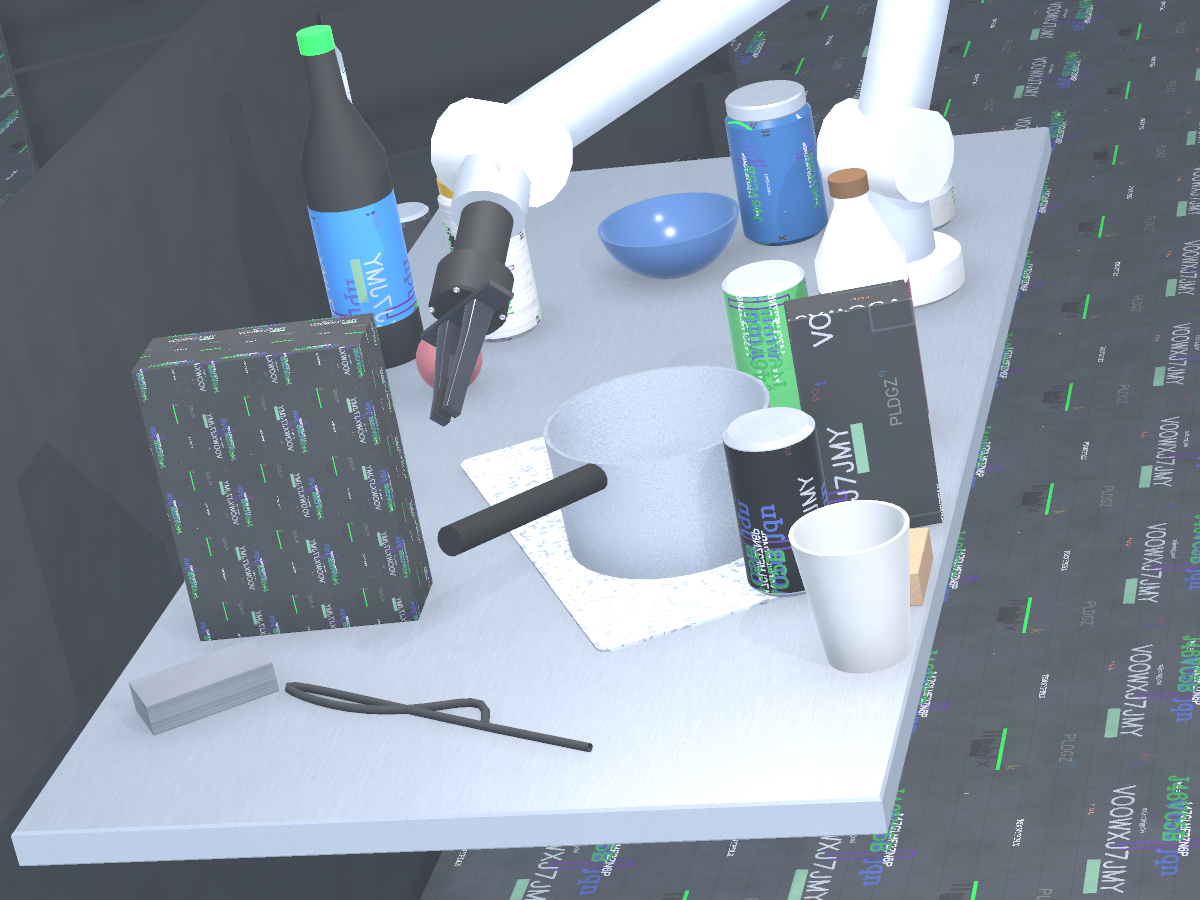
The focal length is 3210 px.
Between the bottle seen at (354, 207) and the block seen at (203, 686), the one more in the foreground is the block.
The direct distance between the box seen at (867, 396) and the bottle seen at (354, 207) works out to 63 cm.
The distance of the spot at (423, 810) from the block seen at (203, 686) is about 24 cm.
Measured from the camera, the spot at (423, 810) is 211 cm away.
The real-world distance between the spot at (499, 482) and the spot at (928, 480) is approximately 39 cm.
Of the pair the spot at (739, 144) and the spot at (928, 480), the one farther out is the spot at (739, 144).
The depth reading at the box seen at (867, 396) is 230 cm.
